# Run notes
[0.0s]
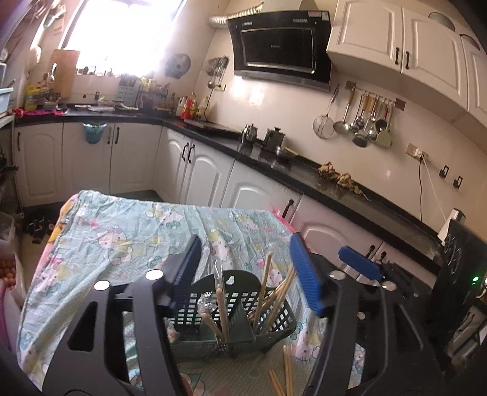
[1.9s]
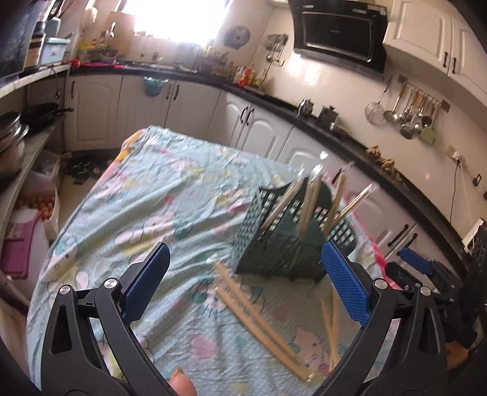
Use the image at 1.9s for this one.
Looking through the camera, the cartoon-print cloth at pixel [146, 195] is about 0.333 m away.
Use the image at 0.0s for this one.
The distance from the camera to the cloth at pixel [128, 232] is 0.408 m.
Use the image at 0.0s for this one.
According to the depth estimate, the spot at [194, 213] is 0.589 m from the camera.
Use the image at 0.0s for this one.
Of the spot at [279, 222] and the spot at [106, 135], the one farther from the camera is the spot at [106, 135].
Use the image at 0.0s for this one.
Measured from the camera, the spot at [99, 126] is 0.868 m away.
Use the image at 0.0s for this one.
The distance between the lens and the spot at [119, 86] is 1.266 m.
